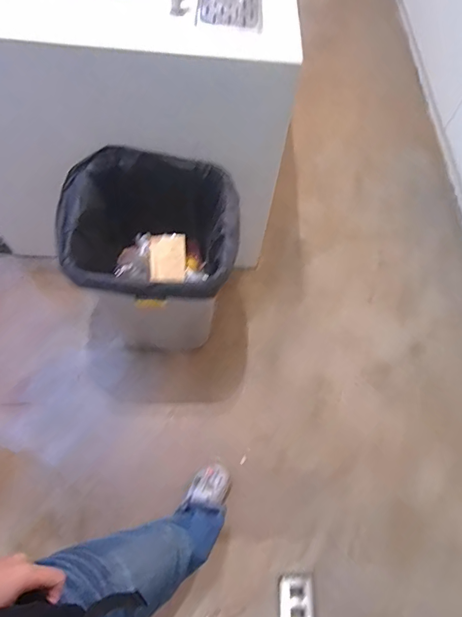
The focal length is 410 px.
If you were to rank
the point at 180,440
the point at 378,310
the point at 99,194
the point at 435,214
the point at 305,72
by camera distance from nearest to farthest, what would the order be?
1. the point at 99,194
2. the point at 180,440
3. the point at 378,310
4. the point at 435,214
5. the point at 305,72

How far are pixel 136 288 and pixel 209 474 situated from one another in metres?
0.565

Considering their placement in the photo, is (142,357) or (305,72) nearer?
(142,357)

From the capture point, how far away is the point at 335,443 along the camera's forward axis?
1.258 metres

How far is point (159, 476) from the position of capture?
3.926ft

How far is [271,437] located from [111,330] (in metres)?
0.617

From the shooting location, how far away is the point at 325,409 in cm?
129.7

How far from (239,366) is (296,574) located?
602mm

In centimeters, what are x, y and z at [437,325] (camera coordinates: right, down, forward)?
(71.0, 5.8, 140.2)

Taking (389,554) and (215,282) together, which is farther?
(389,554)

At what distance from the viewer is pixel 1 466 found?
1201 millimetres

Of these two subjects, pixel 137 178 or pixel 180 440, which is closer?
pixel 137 178

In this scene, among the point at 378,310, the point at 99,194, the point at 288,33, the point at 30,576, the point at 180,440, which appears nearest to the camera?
the point at 30,576

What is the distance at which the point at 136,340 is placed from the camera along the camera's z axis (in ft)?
4.328

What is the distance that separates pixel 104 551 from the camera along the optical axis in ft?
1.930

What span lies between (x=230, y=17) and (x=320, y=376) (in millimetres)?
1016

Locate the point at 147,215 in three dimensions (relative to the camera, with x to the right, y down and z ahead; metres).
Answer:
(-0.235, -0.264, 1.156)

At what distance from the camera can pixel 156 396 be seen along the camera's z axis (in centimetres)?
129.1

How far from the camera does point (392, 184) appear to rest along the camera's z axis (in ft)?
5.527

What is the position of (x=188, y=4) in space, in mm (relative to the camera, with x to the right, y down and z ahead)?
(-97, -694, 933)

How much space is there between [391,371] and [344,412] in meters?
0.206

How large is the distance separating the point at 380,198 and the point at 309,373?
2.643ft

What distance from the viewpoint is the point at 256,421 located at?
1285 millimetres
